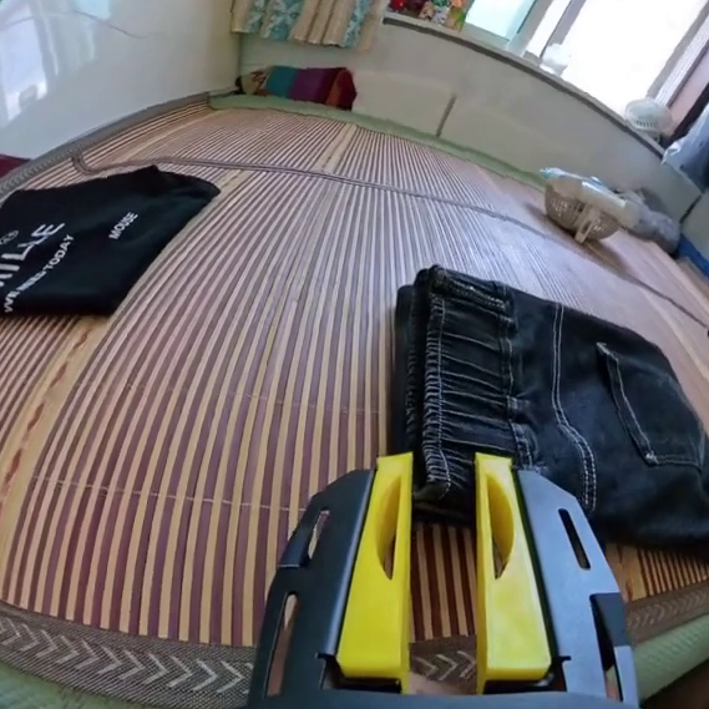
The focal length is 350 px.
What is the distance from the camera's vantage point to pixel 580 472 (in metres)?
0.205

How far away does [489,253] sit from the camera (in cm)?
54.7

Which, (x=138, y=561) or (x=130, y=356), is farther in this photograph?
(x=130, y=356)

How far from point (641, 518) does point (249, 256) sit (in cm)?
46.6

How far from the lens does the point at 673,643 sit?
6.00 inches

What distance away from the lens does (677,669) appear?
5.75 inches

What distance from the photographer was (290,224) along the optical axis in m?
0.481

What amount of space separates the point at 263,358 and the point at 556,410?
24.7cm

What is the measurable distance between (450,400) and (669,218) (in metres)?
2.368

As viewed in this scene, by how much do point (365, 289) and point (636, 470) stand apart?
1.061ft

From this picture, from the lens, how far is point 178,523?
181 mm

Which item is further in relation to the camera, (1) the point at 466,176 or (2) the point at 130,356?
(1) the point at 466,176

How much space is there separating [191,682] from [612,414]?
1.305 ft

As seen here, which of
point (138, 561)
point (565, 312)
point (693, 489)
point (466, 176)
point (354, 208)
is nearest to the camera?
point (138, 561)

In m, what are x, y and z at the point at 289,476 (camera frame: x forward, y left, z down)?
(0.216, 0.044, 0.075)

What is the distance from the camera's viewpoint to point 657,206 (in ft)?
5.218

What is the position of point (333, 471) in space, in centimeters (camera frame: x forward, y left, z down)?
(22.2, 1.6, 7.5)

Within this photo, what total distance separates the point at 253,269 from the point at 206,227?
0.136 m

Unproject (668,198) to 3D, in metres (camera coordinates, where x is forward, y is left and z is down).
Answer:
(1.591, -1.848, -1.188)

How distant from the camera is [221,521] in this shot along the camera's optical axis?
0.613 feet

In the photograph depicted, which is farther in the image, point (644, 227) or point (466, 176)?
point (644, 227)

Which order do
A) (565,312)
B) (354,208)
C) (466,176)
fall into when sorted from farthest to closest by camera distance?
1. (466,176)
2. (354,208)
3. (565,312)

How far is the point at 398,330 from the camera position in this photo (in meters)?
0.336
